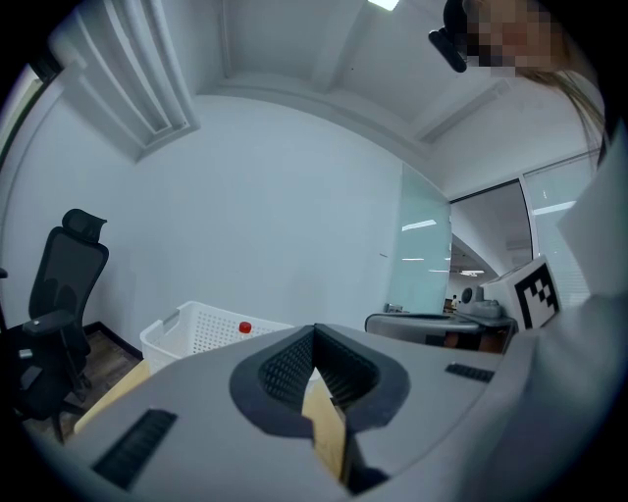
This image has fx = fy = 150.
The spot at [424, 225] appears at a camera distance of 130.6 cm.
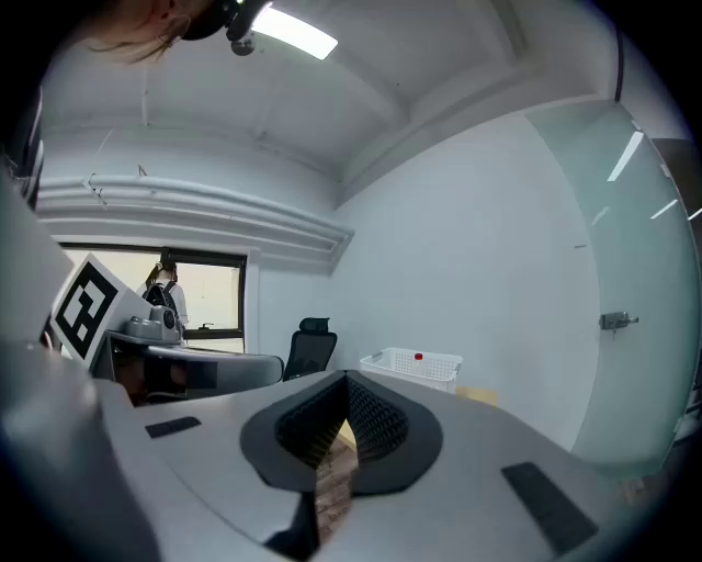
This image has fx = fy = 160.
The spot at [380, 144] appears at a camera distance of 183.8 cm.
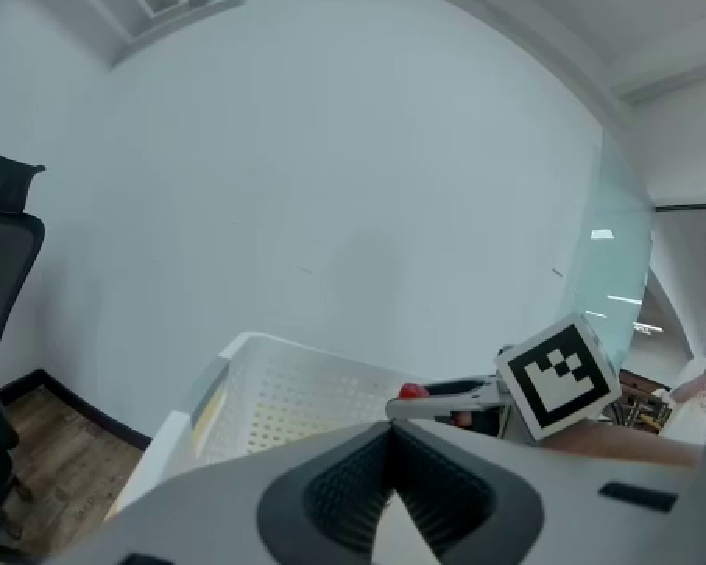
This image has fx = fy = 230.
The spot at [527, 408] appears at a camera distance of 11.1 cm.
